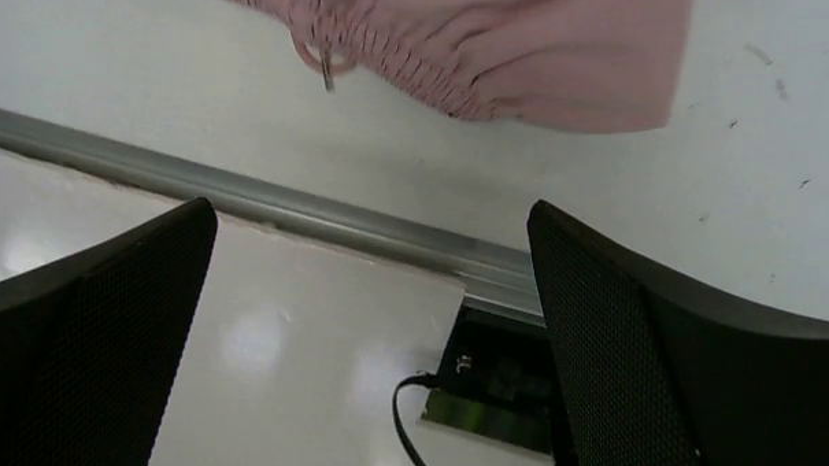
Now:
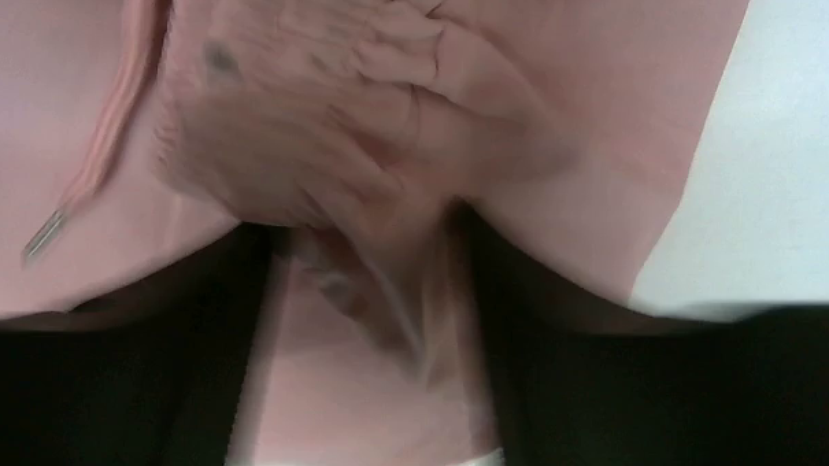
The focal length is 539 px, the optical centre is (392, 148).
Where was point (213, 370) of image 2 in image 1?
on the gripper
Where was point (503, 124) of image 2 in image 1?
out of view
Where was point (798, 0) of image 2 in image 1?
out of view
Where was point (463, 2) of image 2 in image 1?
out of view
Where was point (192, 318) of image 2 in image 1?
on the gripper
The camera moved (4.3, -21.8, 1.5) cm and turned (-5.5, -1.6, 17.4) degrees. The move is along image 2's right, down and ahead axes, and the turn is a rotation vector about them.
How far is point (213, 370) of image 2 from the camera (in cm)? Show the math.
Match in image 1: it moves with the camera, so can't triangulate
Depth ~ 7.2 cm
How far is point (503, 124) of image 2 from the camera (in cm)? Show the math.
Match in image 1: out of view, so can't triangulate
Depth ~ 14.0 cm
